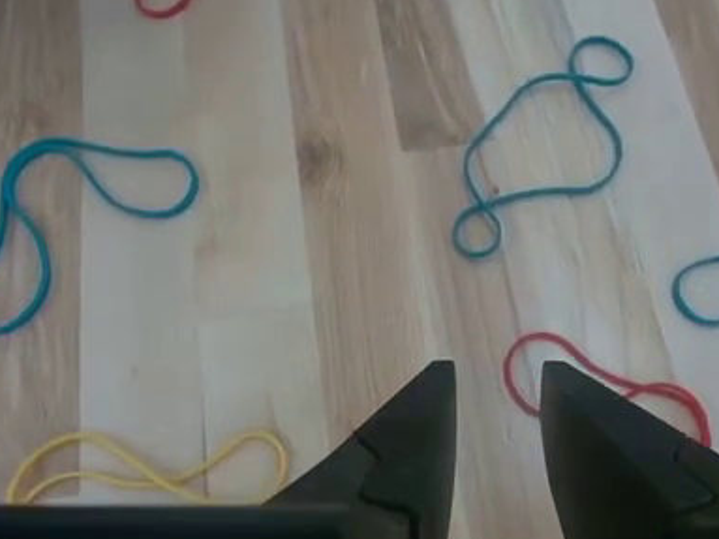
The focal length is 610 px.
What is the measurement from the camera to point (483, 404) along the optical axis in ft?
0.721

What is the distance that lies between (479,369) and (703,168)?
13.1cm

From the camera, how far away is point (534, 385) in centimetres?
22.0

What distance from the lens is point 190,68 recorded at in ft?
0.919

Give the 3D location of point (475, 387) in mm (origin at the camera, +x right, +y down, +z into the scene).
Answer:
(44, 44, 222)

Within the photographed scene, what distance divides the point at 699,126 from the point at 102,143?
25.6cm

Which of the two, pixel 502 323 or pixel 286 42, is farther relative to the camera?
pixel 286 42

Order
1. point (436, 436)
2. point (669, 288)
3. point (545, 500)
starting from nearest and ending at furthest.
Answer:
point (436, 436) < point (545, 500) < point (669, 288)

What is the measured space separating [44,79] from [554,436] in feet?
0.905

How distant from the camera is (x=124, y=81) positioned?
0.280 m

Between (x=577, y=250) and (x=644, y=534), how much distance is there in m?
0.188

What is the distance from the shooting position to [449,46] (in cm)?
27.4

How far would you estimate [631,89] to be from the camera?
0.259 meters

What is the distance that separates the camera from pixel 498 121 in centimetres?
25.9

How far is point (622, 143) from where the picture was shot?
250 millimetres

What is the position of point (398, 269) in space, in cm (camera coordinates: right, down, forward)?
(1.6, 0.0, 24.0)

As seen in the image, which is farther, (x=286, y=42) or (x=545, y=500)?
(x=286, y=42)

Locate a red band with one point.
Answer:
(633, 387)
